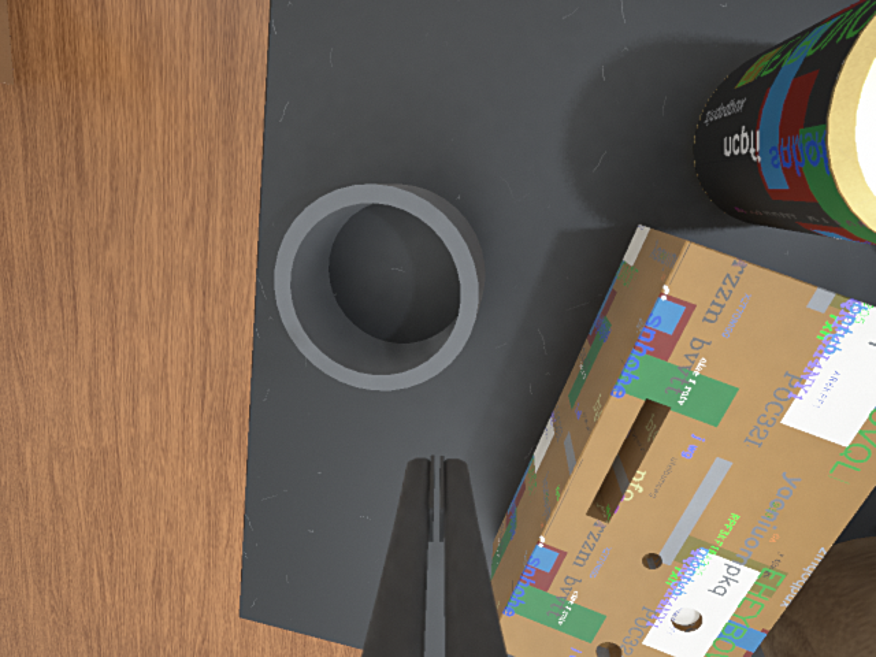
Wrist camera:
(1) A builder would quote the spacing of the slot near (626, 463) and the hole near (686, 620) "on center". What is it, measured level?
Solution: about 7.9 cm
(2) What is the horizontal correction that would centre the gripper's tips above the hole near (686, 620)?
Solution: about 15.4 cm
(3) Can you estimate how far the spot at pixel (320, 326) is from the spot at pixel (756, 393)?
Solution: about 18.5 cm
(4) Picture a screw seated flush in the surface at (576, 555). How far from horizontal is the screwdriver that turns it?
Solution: about 90 degrees
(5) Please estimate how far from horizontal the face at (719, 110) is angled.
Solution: about 90 degrees
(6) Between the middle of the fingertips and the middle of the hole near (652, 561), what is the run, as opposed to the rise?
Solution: about 12.1 cm
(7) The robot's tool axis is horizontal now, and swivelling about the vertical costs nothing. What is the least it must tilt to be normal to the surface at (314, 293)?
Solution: about 0 degrees
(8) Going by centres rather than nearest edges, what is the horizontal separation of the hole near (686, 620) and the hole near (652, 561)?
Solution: about 3.3 cm
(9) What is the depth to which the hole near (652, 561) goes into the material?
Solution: about 0.7 cm
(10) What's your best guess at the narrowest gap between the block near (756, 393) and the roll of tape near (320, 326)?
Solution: about 5.7 cm
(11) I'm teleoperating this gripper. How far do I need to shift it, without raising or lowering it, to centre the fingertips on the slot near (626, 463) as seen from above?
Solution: about 7.9 cm
